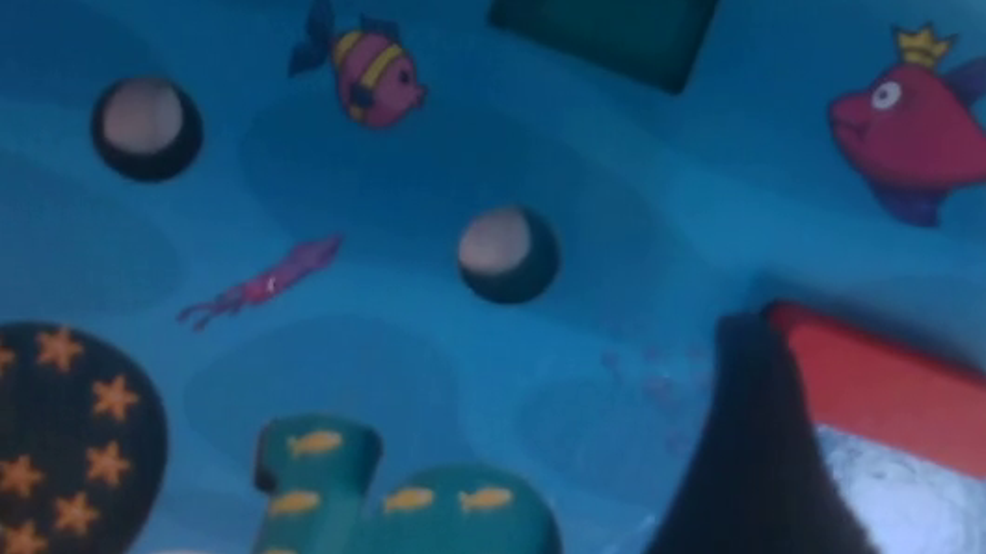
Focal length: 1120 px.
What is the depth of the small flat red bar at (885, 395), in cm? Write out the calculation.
Physical size ≈ 1.3 cm
Edge pixels: (870, 439), (905, 344)
Apparent size = √((905 - 870)² + (439 - 344)²) = 101 px
Distance from the camera = focal length · physical size / apparent size = 1120 · 1.3 / 101 = 14.4 cm
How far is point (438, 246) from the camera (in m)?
0.148
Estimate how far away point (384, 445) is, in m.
0.153
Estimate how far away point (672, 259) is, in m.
0.150
